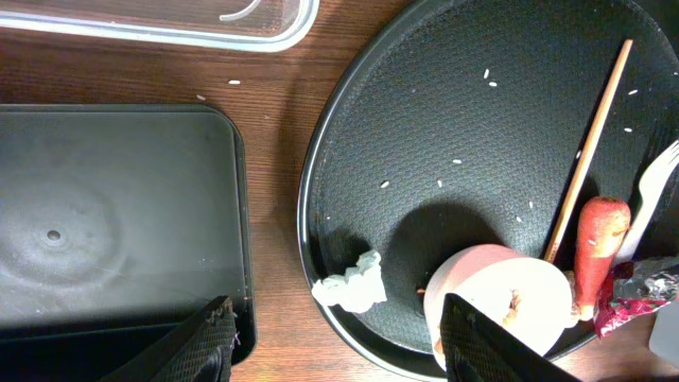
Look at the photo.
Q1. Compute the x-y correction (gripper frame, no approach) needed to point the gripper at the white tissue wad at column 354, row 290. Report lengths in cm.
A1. You'd move 1.1 cm to the right and 10.8 cm down.

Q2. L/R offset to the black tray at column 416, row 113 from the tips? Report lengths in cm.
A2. I'd say 5.5 cm to the right.

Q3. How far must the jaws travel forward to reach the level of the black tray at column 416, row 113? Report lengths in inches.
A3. About 6.9 in along the axis.

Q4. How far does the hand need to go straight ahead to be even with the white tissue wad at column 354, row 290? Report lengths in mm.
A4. Roughly 129 mm.

